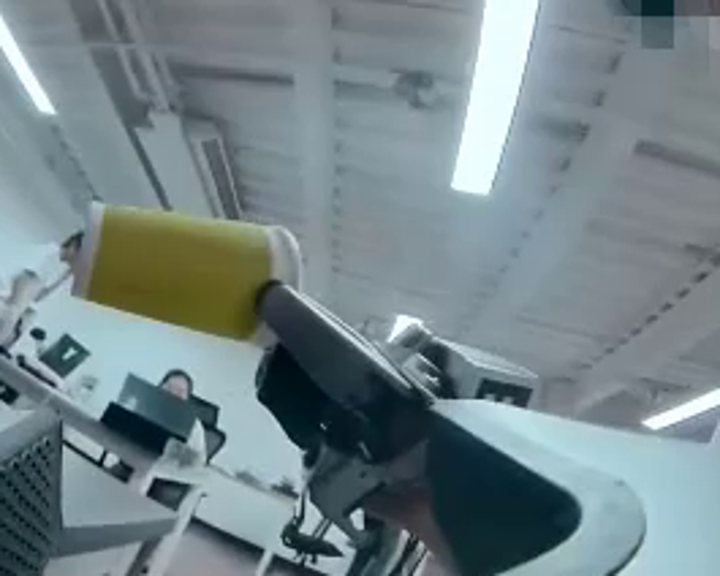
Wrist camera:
<question>distance camera the surface at (x=414, y=264)
I need it in meters. Just the number.</question>
<answer>3.87</answer>
<question>Tell me which of the surface at (x=487, y=156) and the surface at (x=561, y=346) sits nearer to the lens.</question>
<answer>surface at (x=487, y=156)</answer>
<question>How much farther than the surface at (x=25, y=501) is the surface at (x=96, y=167) from the camera? I need it in meters. Just the number.</question>
<answer>3.61</answer>
<question>How far is the surface at (x=61, y=305) from where the picture was taken? I need it in meters. Just the number.</question>
<answer>4.74</answer>
<question>Please tell me the depth of the surface at (x=99, y=131) as seen from the camera. I need it in meters. Just the number.</question>
<answer>3.18</answer>
<question>Give the 3D distance separating the surface at (x=561, y=346) and the surface at (x=25, y=501). I need it in meters. Just the number.</question>
<answer>4.99</answer>
